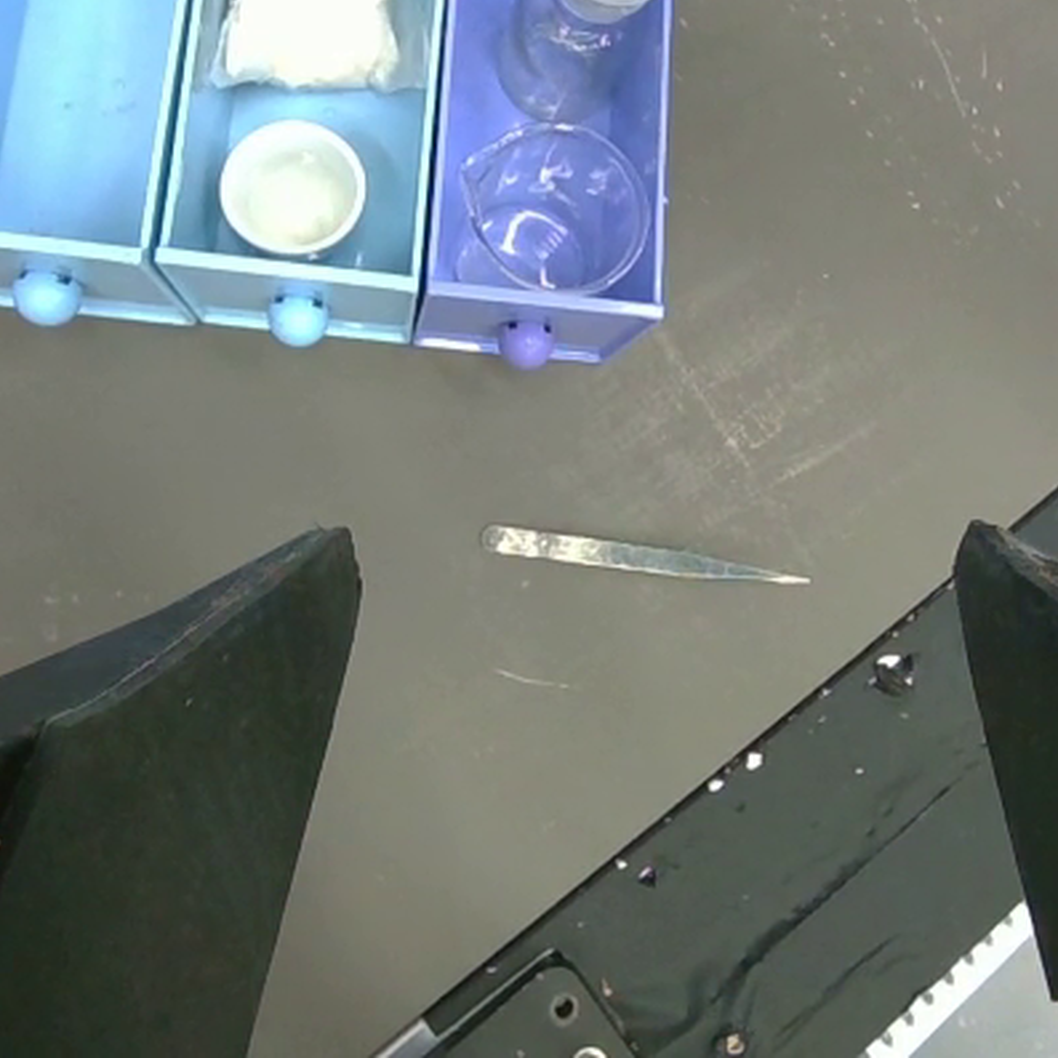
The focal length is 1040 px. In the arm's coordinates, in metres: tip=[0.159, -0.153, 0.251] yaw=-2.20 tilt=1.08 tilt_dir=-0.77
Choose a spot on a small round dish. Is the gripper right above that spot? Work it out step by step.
Small round dish: pixel (291, 193)
Going straight down, the gripper lands at: (491, 593)
Offset right in the picture ≈ -0.074 m
Offset up in the picture ≈ 0.129 m
Picture right, in the arm's axes = (cos(yaw), sin(yaw)) = (cos(-2.20), sin(-2.20)) = (-0.589, -0.808)
Picture up, in the arm's axes = (-sin(yaw), cos(yaw)) = (0.808, -0.589)
Move = offset right · picture right + offset up · picture up = -0.074 · (-0.589, -0.808) + 0.129 · (0.808, -0.589) = (0.148, -0.016) m
New position = tip + move = (0.159, -0.153) + (0.148, -0.016) = (0.307, -0.169) m
Length of the move = √(0.148² + (-0.016)²) = 0.149 m
Lined up (within 0.02 m)? 0.149 ≥ 0.02, so no
